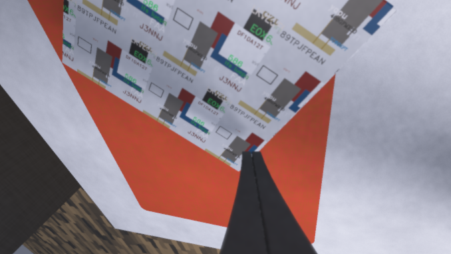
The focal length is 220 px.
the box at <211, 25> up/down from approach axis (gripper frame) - up 7.9 cm
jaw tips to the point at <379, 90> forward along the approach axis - 3.0 cm
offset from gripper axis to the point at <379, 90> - right 9.5 cm / up 3.5 cm
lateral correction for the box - left
